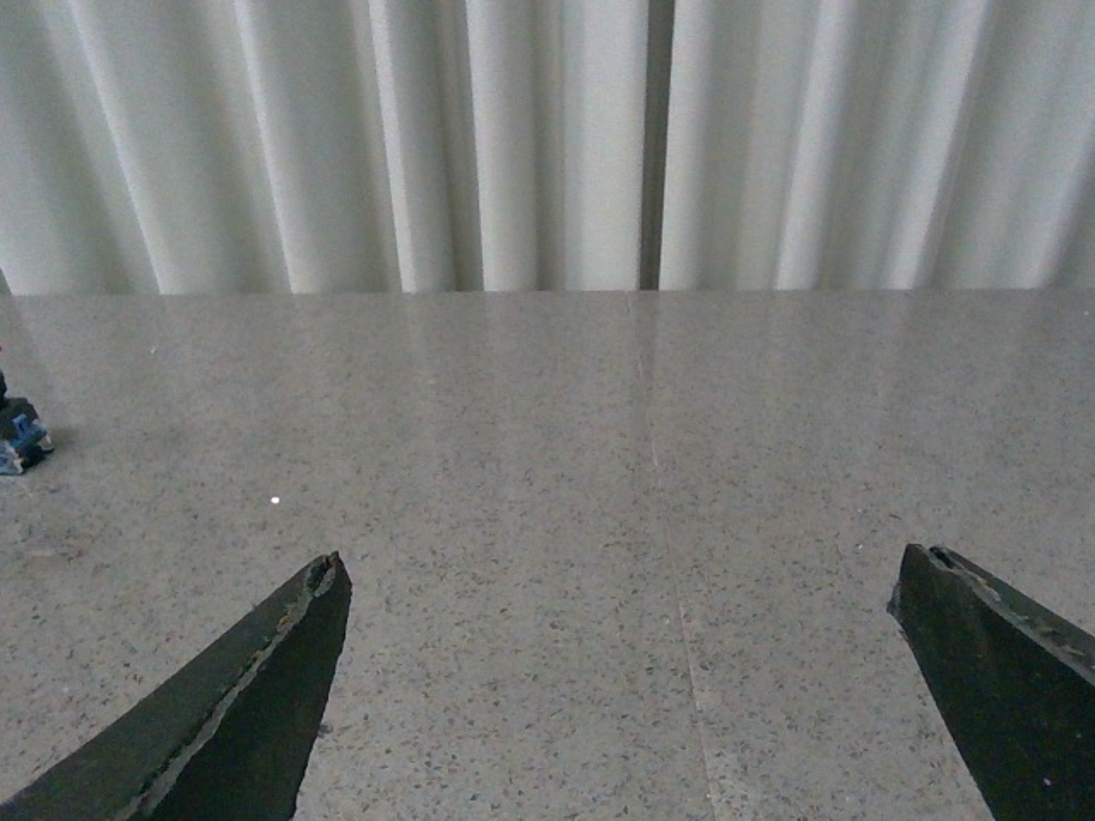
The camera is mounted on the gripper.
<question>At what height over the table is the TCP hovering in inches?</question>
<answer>The fingertips are 6.3 inches off the table.</answer>
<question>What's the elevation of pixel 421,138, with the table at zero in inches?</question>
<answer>Pixel 421,138 is 5.5 inches above the table.</answer>
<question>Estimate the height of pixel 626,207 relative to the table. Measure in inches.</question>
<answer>Pixel 626,207 is 3.0 inches above the table.</answer>
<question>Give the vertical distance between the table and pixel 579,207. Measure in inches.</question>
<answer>Pixel 579,207 is 2.9 inches above the table.</answer>
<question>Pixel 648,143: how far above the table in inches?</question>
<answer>Measured up from the table, pixel 648,143 is at 5.2 inches.</answer>
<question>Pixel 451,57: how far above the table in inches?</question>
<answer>Relative to the table, the height of pixel 451,57 is 8.1 inches.</answer>
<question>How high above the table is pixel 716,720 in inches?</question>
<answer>Pixel 716,720 is 0.0 inches above the table.</answer>
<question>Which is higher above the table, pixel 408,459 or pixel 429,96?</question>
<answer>Of pixel 408,459 and pixel 429,96, pixel 429,96 is higher.</answer>
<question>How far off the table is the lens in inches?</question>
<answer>The lens's height over the table is 9.1 inches.</answer>
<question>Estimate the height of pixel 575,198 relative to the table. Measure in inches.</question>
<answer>Measured up from the table, pixel 575,198 is at 3.2 inches.</answer>
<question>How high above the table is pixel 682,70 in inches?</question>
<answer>Pixel 682,70 is 7.6 inches above the table.</answer>
